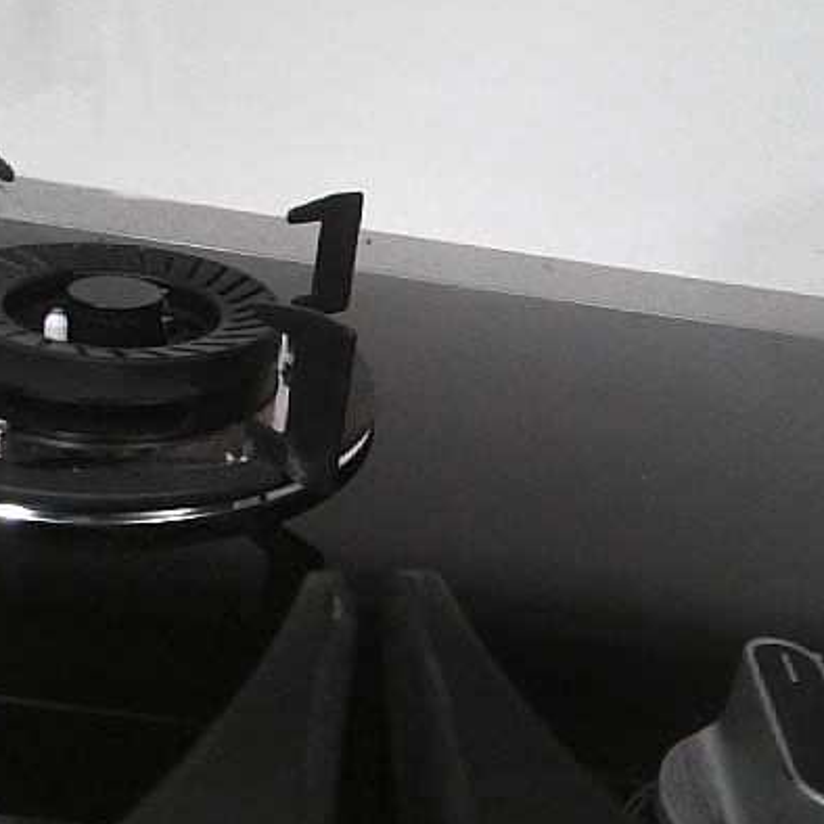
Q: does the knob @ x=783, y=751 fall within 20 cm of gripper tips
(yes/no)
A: yes
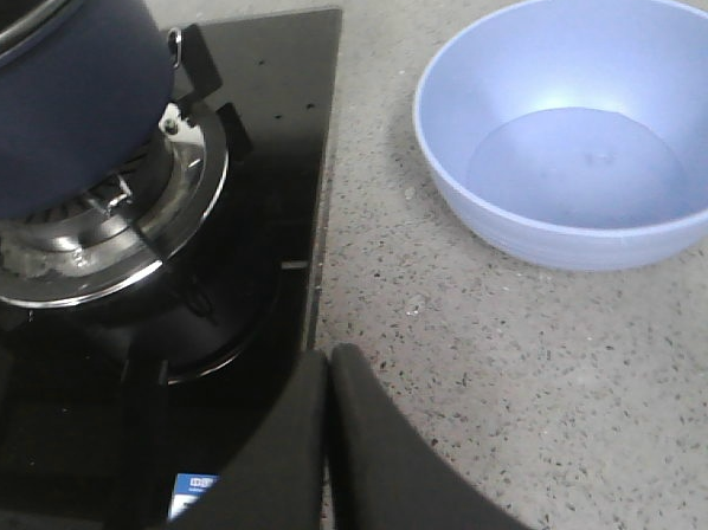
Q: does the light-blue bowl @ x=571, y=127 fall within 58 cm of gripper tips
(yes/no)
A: yes
